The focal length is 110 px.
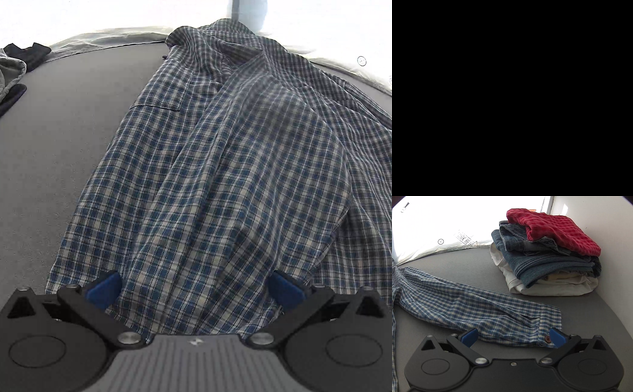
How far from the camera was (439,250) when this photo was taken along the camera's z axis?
40.0cm

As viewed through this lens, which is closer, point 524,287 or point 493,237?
point 524,287

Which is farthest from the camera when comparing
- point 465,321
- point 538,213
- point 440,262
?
point 440,262

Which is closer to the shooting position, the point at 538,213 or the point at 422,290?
the point at 422,290

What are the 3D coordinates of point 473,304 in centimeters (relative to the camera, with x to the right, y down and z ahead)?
(-8.5, 0.8, 21.9)

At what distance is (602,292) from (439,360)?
1.585 ft

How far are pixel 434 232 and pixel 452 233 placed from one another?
92mm

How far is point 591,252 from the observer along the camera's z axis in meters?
0.238

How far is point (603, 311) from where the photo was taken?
11.36 inches

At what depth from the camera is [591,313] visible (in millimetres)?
268

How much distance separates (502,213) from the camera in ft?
1.364

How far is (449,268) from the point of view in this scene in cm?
32.3

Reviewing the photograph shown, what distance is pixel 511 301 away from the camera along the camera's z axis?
24.2 cm

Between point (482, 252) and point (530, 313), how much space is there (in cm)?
36.7

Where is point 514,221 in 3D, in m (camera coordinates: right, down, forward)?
(-0.001, -0.213, 0.248)

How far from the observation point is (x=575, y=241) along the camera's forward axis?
0.211m

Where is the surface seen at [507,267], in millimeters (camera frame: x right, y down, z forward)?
(-19, -84, 275)

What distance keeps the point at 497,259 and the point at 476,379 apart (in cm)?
32.2

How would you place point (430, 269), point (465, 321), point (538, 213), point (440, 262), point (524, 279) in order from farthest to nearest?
point (440, 262) > point (430, 269) > point (538, 213) > point (524, 279) > point (465, 321)

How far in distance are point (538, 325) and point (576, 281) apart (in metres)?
0.229

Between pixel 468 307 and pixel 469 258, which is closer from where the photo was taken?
pixel 468 307

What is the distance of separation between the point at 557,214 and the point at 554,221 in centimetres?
27.4

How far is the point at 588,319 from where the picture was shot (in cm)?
25.1
